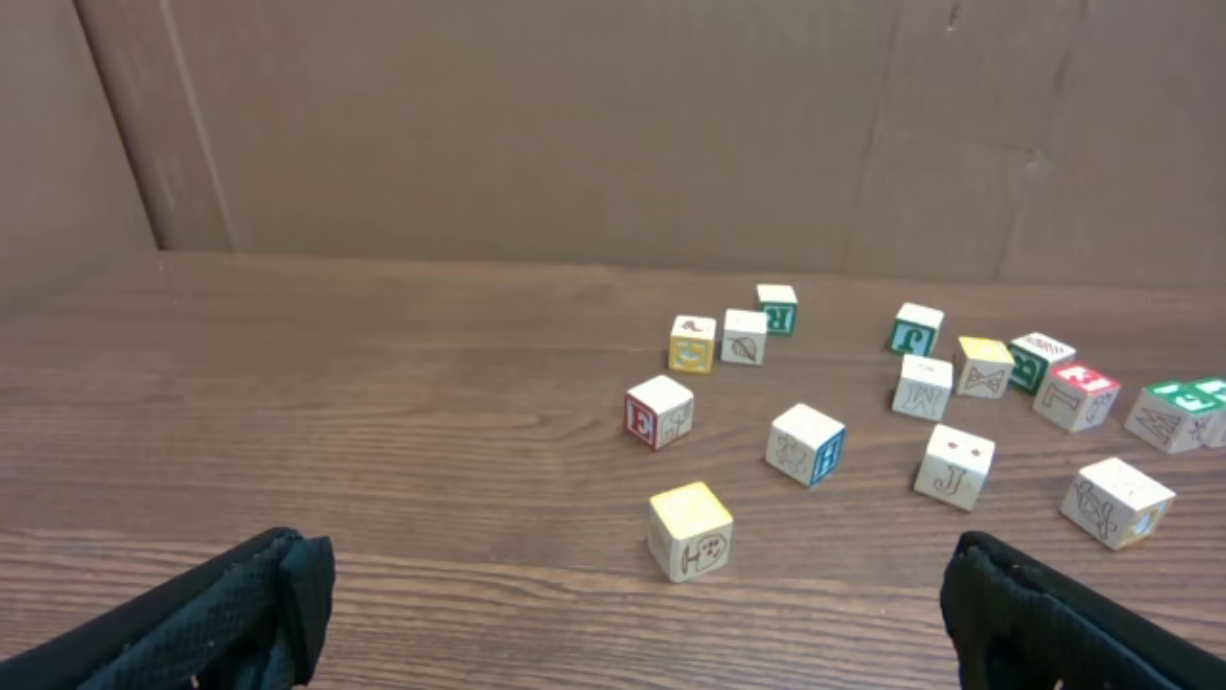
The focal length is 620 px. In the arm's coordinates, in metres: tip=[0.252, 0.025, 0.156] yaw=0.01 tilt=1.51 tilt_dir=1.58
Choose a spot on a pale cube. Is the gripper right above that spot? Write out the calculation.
Pale cube: pixel (1117, 501)
Where the gripper would land: below the image
Error right in the image ≈ 0.251 m
Error up in the image ≈ 0.160 m
Image right, in the arm's axes = (cos(yaw), sin(yaw)) = (cos(0.01), sin(0.01)) = (1.000, 0.010)
Image up, in the arm's axes = (-sin(yaw), cos(yaw)) = (-0.010, 1.000)
Move = error right × image right + error up × image up = 0.251 × (1.000, 0.010) + 0.160 × (-0.010, 1.000) = (0.249, 0.163) m
New position = tip + move = (0.252, 0.025) + (0.249, 0.163) = (0.501, 0.188) m
Distance to move = √(0.249² + 0.163²) = 0.298 m
Lined up (within 0.02 m)? 0.298 ≥ 0.02, so no
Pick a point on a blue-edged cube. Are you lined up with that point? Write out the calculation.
Blue-edged cube: pixel (807, 434)
Where the gripper would land: below the image
Error right in the image ≈ 0.109 m
Error up in the image ≈ 0.206 m
Image right, in the arm's axes = (cos(yaw), sin(yaw)) = (cos(0.01), sin(0.01)) = (1.000, 0.010)
Image up, in the arm's axes = (-sin(yaw), cos(yaw)) = (-0.010, 1.000)
Move = error right × image right + error up × image up = 0.109 × (1.000, 0.010) + 0.206 × (-0.010, 1.000) = (0.107, 0.207) m
New position = tip + move = (0.252, 0.025) + (0.107, 0.207) = (0.359, 0.232) m
Distance to move = √(0.107² + 0.207²) = 0.233 m
Lined up (within 0.02 m)? 0.233 ≥ 0.02, so no
